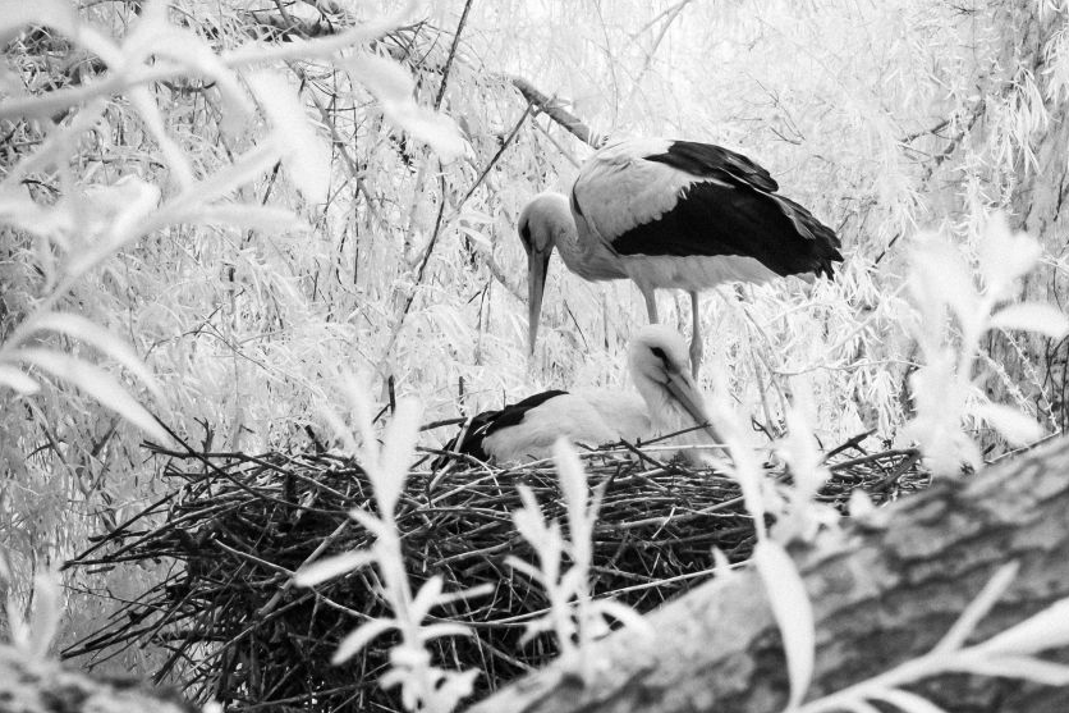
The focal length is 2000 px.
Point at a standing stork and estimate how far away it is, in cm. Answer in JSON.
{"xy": [673, 225], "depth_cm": 303.6}
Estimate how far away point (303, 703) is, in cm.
202.3
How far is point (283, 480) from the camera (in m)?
2.199
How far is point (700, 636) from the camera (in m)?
1.376
